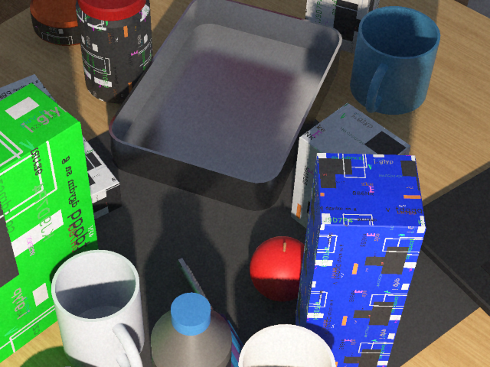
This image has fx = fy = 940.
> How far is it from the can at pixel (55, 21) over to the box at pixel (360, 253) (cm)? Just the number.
55.3
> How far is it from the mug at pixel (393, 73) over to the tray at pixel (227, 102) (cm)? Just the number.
18.5
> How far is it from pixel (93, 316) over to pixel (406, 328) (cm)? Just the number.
28.5
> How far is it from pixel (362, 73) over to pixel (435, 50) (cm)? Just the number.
8.2
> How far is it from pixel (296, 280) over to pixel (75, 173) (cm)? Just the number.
22.4
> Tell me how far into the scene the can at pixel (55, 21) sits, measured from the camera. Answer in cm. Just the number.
107.3
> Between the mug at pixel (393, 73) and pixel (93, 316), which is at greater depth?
mug at pixel (393, 73)
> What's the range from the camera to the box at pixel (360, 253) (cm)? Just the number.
67.4
